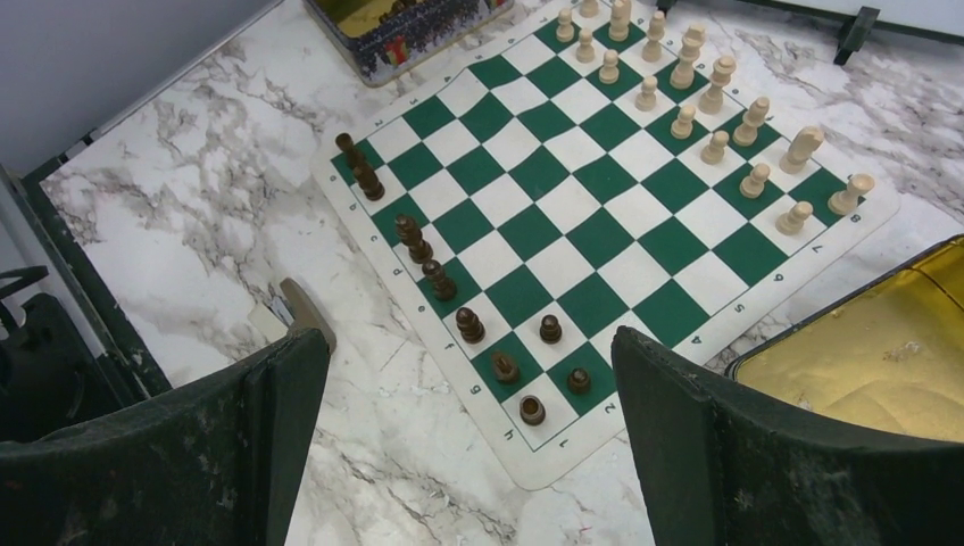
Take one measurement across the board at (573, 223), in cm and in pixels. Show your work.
True span ≈ 30.9 cm
Edge pixels: (415, 328), (742, 112)
Span in the image = sqrt((742 - 415)^2 + (328 - 112)^2) = 392 px
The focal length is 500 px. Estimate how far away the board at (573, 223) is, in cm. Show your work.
Distance from the camera = focal length * true span / span in the image = 500 * 30.9 / 392 = 39.4 cm
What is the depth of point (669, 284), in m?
0.344
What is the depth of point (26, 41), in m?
0.451
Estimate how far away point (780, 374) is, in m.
0.309
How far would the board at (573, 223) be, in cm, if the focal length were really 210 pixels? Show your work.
Distance from the camera = focal length * true span / span in the image = 210 * 30.9 / 392 = 16.6 cm
